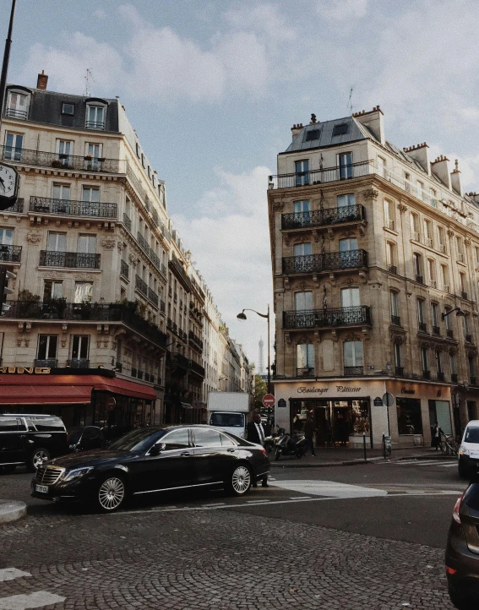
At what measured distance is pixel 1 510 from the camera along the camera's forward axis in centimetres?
753

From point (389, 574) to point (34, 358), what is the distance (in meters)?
25.2

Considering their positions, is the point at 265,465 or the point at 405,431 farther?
the point at 405,431

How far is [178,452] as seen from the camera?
9344mm

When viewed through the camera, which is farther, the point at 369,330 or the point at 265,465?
the point at 369,330

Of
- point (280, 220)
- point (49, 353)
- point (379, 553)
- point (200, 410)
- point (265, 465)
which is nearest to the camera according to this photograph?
point (379, 553)

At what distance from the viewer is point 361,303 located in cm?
3119

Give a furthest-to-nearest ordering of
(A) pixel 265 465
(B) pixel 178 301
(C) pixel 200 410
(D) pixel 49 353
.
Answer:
1. (C) pixel 200 410
2. (B) pixel 178 301
3. (D) pixel 49 353
4. (A) pixel 265 465

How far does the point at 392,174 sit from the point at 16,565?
3363cm

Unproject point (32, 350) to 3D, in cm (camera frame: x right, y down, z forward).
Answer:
(-1068, 233, 2727)

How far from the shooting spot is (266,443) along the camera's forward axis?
82.2ft

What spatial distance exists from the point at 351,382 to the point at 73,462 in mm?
23452

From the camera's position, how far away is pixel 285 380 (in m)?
31.1

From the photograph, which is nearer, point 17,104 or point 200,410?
point 17,104

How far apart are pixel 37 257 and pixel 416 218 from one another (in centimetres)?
2427

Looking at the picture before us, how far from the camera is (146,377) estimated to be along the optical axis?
35.2 metres

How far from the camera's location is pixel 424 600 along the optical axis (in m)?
4.37

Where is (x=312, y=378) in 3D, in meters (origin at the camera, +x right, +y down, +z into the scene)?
(4.20, 4.28, 30.58)

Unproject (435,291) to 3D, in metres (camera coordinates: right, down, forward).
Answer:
(13.27, -0.89, 35.78)

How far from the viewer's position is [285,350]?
31672 mm

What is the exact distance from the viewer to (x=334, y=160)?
33812 mm

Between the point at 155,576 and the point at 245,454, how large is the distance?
5.36m

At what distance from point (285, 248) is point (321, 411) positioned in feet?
33.4
